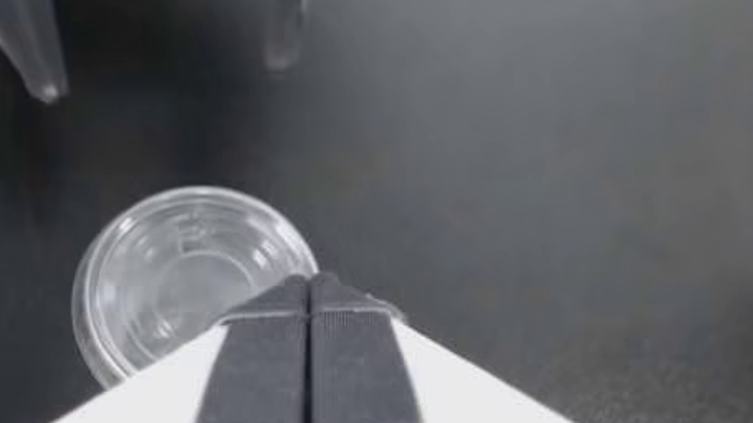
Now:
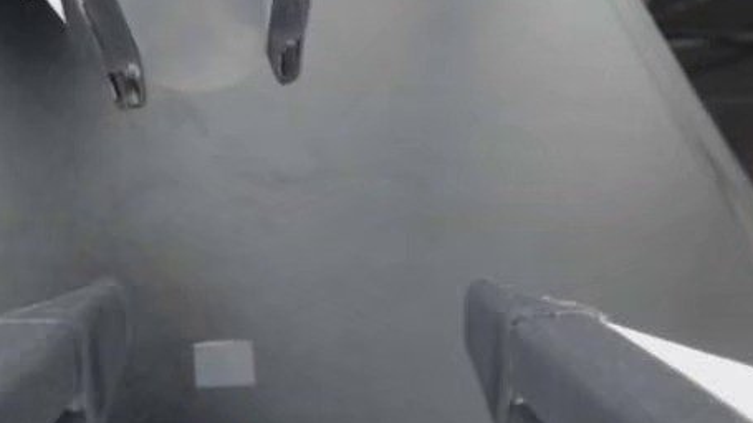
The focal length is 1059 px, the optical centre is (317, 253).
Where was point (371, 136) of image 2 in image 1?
out of view
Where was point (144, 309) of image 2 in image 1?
out of view
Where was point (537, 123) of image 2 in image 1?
out of view
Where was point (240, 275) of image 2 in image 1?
out of view
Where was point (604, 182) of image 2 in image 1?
out of view
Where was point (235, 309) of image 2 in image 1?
out of view
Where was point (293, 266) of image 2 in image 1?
out of view
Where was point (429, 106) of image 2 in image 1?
out of view
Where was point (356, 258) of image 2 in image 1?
out of view
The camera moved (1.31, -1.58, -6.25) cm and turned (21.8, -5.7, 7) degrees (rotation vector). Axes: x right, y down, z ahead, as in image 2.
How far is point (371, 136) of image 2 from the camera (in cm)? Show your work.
Same point in image 1: out of view, so can't triangulate
Estimated depth ≈ 40.8 cm
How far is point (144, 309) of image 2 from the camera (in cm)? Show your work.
Same point in image 1: out of view, so can't triangulate
Estimated depth ≈ 34.0 cm
